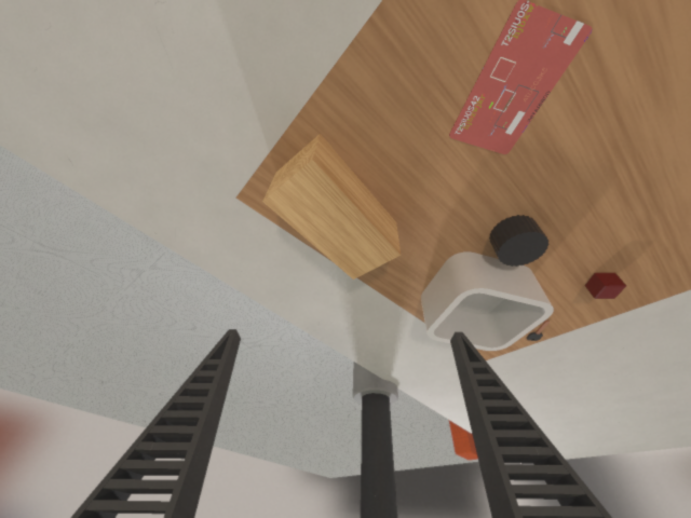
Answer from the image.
<question>what's the forward distance to the cap at (x=518, y=241) from the fingertips along the gripper's axis</question>
<answer>About 0.134 m.</answer>
<question>Where does the card at (x=518, y=76) sit laterally compared with the fingertips?</question>
<answer>For the card at (x=518, y=76): 0.119 m right.</answer>
<question>Are the gripper and the block at (x=334, y=209) aligned to within 0.03 m?</question>
<answer>Yes</answer>
<question>How far is it, along the gripper's heading, from the fingertips to the cube at (x=605, y=285)?</question>
<answer>Roughly 0.133 m ahead of the tips.</answer>
<question>Which way is the point at (x=516, y=95) from the fingertips, left or right, and how far?</question>
<answer>Something like 0.123 m right.</answer>
